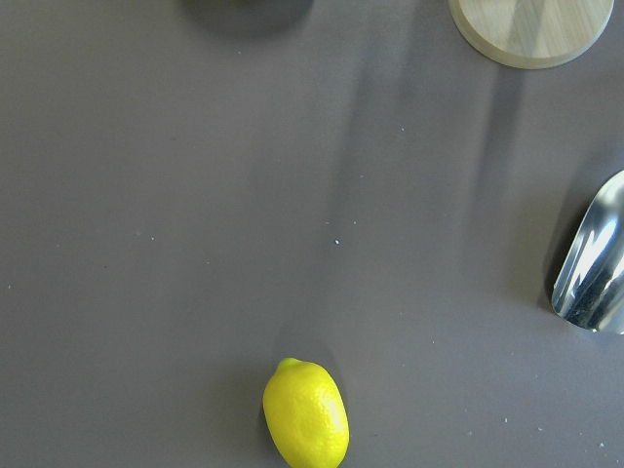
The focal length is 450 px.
From the lens, the spot at pixel (505, 358) is about 15.3in away.
The spot at pixel (405, 407) is at a depth of 15.3in.
The image puts the spot at pixel (246, 315) at a depth of 15.8in.
The estimated depth of the spot at pixel (209, 191) from the camera is 16.3in.
The camera is separated from the spot at pixel (124, 367) by 15.8in.
The estimated distance from the spot at pixel (124, 367) to the spot at pixel (209, 191) is 6.9in.
The camera sees the spot at pixel (135, 65) at a depth of 16.9in.
In the real scene, the spot at pixel (505, 358) and the spot at pixel (135, 65) are separated by 17.0in, point to point.
